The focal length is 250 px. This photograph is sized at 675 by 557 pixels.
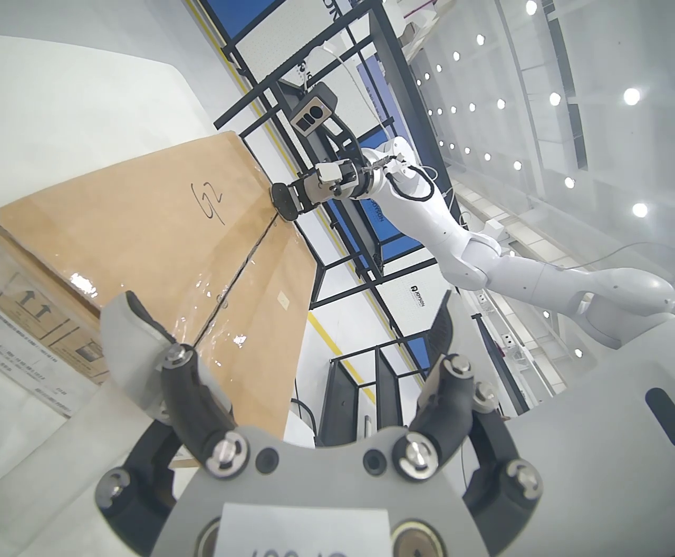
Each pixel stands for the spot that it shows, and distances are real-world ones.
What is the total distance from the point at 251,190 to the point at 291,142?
284.3cm

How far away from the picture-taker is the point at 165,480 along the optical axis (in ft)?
0.24

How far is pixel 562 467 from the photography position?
11.22 inches

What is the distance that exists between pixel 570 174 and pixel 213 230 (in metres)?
5.94

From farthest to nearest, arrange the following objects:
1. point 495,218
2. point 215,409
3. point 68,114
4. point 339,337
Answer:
point 495,218 → point 339,337 → point 68,114 → point 215,409

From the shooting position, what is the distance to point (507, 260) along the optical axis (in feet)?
1.67

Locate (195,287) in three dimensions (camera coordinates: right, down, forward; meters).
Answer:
(-0.096, 0.004, 0.189)

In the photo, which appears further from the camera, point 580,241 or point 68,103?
point 580,241

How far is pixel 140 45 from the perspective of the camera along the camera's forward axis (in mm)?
1359

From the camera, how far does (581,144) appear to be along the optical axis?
370.3cm

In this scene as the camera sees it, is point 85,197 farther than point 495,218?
No

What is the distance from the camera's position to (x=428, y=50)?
4744 millimetres

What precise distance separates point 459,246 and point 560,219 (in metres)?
5.61

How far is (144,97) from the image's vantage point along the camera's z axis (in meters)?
0.43

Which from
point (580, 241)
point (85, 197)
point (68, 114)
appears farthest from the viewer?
point (580, 241)

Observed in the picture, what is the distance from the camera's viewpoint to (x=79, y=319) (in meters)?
0.12

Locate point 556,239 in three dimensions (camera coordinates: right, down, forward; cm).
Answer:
(422.9, -78.3, 435.4)

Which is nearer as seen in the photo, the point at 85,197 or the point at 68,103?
the point at 85,197

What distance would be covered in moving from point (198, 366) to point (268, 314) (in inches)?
7.30

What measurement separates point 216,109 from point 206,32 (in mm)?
1012

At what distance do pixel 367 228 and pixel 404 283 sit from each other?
7.752 ft

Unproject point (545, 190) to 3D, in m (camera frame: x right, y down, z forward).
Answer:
(3.961, -1.652, 4.272)

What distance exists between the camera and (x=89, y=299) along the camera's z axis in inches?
4.94
